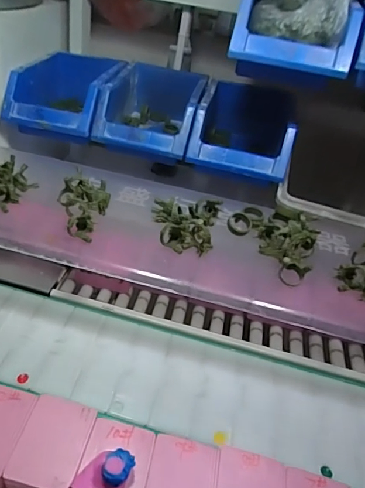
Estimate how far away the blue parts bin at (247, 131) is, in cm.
55.5
